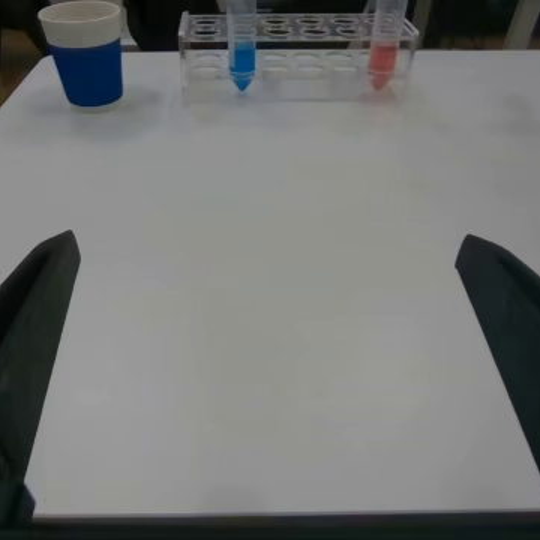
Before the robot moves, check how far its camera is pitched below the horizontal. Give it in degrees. 43 deg.
